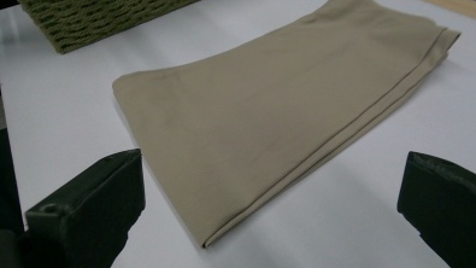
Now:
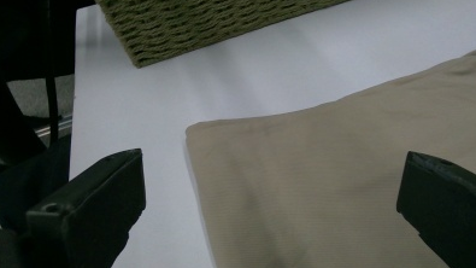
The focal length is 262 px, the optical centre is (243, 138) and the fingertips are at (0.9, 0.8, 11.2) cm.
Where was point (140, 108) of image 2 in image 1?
[69, 83]
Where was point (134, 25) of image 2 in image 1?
[51, 13]
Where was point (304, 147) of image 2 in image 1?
[206, 82]
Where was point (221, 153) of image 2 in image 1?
[143, 95]
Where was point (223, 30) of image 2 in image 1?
[136, 15]
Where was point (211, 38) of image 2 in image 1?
[126, 22]
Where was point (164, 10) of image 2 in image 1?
out of view
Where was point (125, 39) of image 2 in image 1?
[45, 26]
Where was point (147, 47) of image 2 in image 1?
[67, 34]
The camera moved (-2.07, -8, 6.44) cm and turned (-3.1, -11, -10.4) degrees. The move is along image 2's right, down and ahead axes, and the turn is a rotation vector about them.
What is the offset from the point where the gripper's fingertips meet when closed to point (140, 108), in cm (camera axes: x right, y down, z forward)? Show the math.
Match in image 1: (69, 83)
Lens distortion: small
Without the rotation = (69, 83) rotated by (3.1, 11, 10.4) degrees = (144, 50)
Shift in y = 50 − 108 = -58 px
Pixels from centre = 50 − 138 = -88 px
Depth = (focal length × move down − pixels from centre × move ahead) / shift = (262 × (-8) − (-88) × 6.44) / (-58) = (-2096 − (-566.72)) / (-58) = -1529.28 / (-58) = 26.4 cm
Right of the camera = (x − centre x) × depth / focal length = (140 − 243) × 26.4 / 262 = -10.4 cm
Down from the camera = (y − centre y) × depth / focal length = (108 − 138) × 26.4 / 262 = -3.0 cm
From the fingertips = (right, down, depth) − fingertips = (-10.4, -3.0, 26.4) − (0.9, 0.8, 11.2) = (-11.3, -3.8, 15.2) cm
If I closed now, would that point be between the fingertips? no
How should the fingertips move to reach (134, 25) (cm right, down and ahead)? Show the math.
Match in image 1: (51, 13)
Lens distortion: small
Without the rotation = (51, 13) rotated by (3.1, 11, 10.4) degrees = (139, -17)
Shift in y = -17 − 25 = -42 px
Pixels from centre = -17 − 138 = -155 px
Depth = (focal length × move down − pixels from centre × move ahead) / shift = (262 × (-8) − (-155) × 6.44) / (-42) = (-2096 − (-998.2)) / (-42) = -1097.8 / (-42) = 26.1 cm
Right of the camera = (x − centre x) × depth / focal length = (134 − 243) × 26.1 / 262 = -10.9 cm
Down from the camera = (y − centre y) × depth / focal length = (25 − 138) × 26.1 / 262 = -11.3 cm
From the fingertips = (right, down, depth) − fingertips = (-10.9, -11.3, 26.1) − (0.9, 0.8, 11.2) = (-11.8, -12.1, 14.9) cm
If I closed now, would that point be between the fingertips? no
